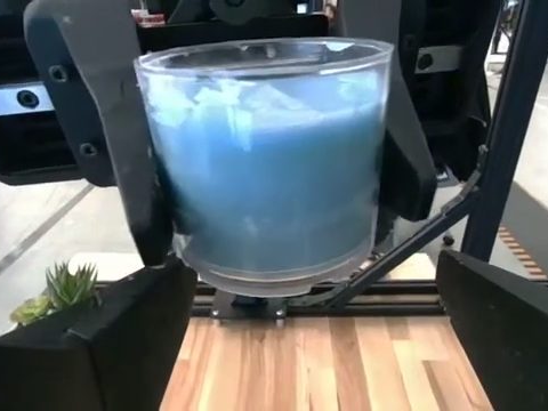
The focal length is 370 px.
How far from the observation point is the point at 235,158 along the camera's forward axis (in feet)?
0.203

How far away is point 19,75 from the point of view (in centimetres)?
12.4

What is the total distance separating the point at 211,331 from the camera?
2.080 feet

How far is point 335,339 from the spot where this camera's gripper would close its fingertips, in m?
0.545

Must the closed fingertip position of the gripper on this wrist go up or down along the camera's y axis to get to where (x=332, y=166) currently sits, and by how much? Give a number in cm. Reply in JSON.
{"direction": "up", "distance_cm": 2.7}

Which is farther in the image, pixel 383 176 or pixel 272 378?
pixel 272 378

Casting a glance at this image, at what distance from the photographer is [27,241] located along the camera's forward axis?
2496mm

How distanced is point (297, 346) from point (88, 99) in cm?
55.6

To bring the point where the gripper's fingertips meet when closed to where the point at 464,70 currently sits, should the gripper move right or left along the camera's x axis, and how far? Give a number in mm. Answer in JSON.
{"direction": "right", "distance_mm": 63}

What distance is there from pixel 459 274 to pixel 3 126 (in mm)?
153

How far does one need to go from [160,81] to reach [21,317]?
2.172ft

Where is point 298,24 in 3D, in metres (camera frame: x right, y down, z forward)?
(0.009, -0.064, 0.131)

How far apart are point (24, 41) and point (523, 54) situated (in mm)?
503

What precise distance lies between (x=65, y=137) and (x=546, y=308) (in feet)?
0.462

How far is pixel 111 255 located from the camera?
0.846m

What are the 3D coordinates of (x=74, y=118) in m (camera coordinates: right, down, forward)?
(-0.064, -0.028, 0.121)

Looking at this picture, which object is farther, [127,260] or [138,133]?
[127,260]

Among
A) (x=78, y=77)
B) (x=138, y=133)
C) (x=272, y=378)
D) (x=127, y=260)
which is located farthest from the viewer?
(x=127, y=260)

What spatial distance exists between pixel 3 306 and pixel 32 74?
2.311 meters

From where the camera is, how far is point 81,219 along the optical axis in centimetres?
274.9

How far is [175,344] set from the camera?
92 millimetres

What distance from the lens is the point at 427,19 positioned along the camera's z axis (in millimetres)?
137

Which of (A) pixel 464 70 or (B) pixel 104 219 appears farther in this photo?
(B) pixel 104 219

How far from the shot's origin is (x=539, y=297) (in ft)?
0.238

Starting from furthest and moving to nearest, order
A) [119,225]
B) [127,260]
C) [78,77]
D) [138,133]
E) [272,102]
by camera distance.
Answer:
1. [119,225]
2. [127,260]
3. [78,77]
4. [138,133]
5. [272,102]

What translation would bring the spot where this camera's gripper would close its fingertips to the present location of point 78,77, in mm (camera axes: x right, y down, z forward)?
(-72, -59, 4)

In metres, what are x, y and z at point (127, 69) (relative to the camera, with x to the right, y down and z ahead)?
(-0.039, -0.036, 0.100)
